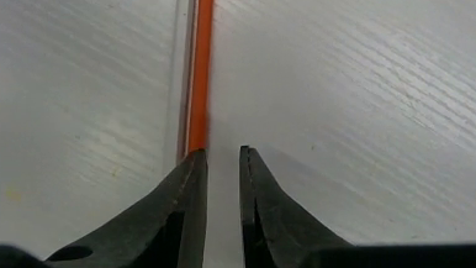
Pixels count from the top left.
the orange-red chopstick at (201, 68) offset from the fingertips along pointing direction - 35 millimetres
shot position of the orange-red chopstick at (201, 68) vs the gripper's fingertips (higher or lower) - higher
